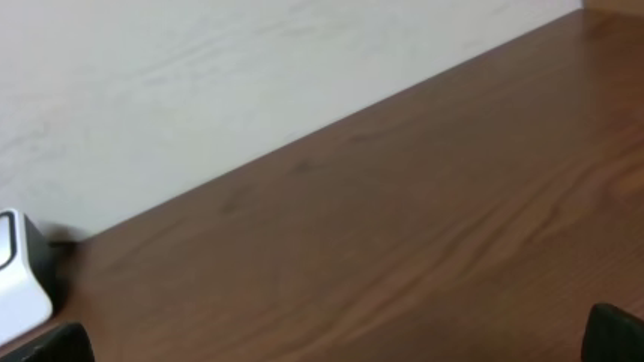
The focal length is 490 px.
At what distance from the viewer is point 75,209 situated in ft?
1.919

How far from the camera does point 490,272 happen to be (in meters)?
0.329

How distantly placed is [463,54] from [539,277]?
0.393 m

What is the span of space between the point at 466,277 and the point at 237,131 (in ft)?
1.156

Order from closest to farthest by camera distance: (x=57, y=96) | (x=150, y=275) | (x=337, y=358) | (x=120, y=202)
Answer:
(x=337, y=358), (x=150, y=275), (x=57, y=96), (x=120, y=202)

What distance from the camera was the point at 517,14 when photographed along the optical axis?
62.4 cm

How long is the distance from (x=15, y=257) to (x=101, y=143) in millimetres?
151

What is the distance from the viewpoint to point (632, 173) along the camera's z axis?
0.361 metres

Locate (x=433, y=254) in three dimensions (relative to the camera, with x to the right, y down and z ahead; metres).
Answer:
(0.083, 0.055, 0.364)

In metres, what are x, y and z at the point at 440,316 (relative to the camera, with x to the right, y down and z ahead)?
(0.076, 0.087, 0.313)

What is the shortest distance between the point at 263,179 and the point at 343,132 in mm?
112

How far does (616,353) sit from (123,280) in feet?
1.565

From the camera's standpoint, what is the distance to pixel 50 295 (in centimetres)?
48.8

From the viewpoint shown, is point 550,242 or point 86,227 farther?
point 86,227

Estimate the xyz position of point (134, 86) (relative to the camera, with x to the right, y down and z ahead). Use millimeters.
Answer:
(-209, -105, 543)

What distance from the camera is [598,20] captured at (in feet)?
2.018

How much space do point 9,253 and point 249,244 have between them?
0.251m

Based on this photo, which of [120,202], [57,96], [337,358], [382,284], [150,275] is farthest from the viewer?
[120,202]

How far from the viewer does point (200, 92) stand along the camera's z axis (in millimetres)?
564

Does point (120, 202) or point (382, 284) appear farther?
point (120, 202)

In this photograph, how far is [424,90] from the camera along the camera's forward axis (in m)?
0.613

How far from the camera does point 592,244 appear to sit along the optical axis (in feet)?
1.045

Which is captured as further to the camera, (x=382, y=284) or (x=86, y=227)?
(x=86, y=227)
